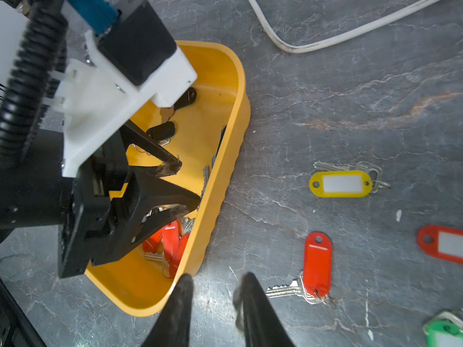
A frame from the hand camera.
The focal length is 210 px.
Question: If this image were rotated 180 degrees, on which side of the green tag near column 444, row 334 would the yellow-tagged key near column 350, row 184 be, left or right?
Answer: right

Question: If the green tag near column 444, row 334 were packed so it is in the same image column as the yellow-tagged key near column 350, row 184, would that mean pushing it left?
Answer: yes

